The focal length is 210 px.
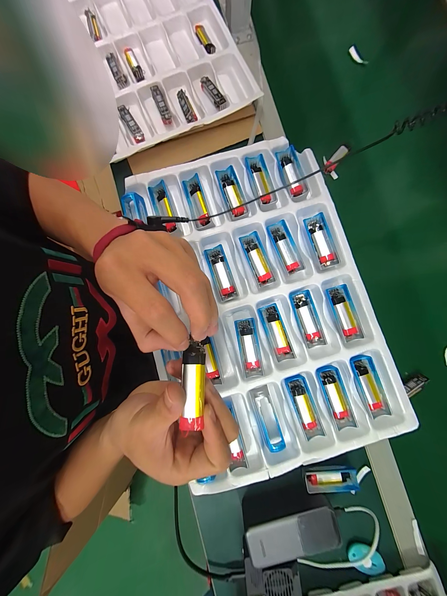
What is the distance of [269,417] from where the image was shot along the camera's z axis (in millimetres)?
300

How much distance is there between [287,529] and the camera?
0.930 ft

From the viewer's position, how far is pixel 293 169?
1.042 ft

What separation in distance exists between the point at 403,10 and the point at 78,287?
1105 millimetres

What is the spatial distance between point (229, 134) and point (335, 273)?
0.34 m

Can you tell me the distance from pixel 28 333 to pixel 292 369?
0.30 metres

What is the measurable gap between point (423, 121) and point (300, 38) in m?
1.03

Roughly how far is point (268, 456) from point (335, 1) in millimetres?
1204

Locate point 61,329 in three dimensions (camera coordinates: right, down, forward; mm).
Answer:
(-174, 34, 222)

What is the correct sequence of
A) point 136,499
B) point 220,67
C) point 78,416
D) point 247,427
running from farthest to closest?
point 136,499, point 220,67, point 247,427, point 78,416

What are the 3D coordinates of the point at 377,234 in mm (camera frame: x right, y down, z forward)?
(696, -289, 932)

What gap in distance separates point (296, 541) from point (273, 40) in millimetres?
1390

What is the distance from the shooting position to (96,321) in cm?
27.5

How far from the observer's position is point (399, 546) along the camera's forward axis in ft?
1.05

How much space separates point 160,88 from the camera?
37.9 cm

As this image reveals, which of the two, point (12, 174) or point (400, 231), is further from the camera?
point (400, 231)

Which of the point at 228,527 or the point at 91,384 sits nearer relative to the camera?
the point at 91,384

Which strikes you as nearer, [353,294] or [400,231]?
[353,294]

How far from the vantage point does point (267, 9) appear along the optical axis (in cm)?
67.6

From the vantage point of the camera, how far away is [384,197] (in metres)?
0.86

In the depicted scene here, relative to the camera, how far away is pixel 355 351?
28.6 cm

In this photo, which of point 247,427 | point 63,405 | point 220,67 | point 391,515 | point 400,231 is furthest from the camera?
point 400,231

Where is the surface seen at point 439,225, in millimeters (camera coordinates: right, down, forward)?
(801, -270, 765)
